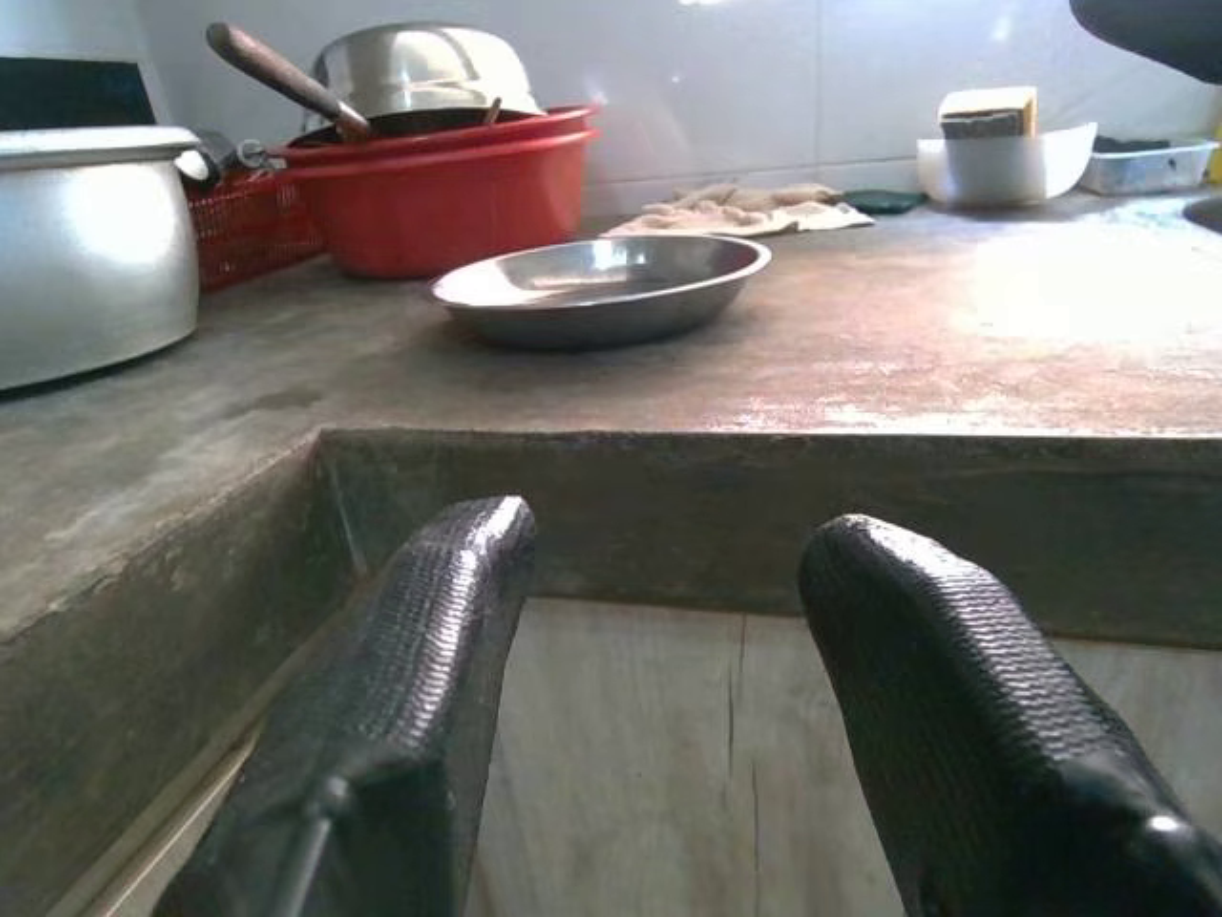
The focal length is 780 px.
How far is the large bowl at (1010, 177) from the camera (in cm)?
62.6
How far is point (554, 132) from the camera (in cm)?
60.1
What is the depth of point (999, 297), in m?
0.404
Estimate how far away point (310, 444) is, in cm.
31.6
